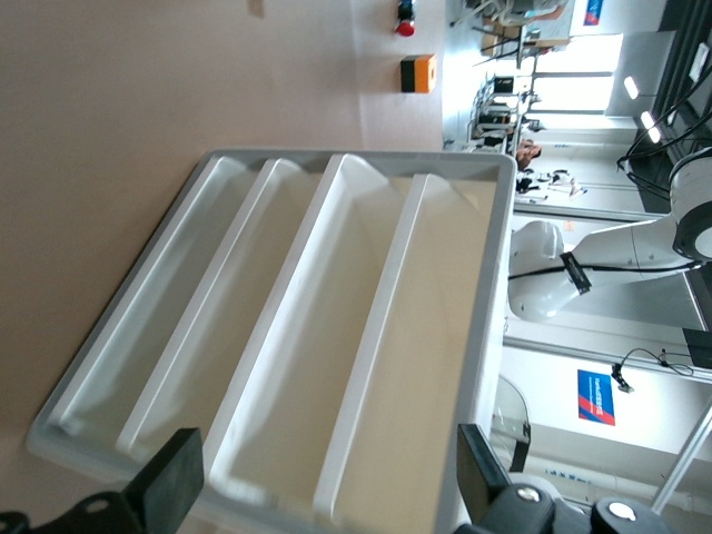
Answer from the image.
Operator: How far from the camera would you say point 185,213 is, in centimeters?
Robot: 37.2
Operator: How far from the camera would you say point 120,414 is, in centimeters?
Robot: 30.7
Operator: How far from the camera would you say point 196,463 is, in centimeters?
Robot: 14.4
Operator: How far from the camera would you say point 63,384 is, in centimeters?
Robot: 30.8
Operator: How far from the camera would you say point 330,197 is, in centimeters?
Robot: 33.4
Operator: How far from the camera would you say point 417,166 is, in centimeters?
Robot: 34.3
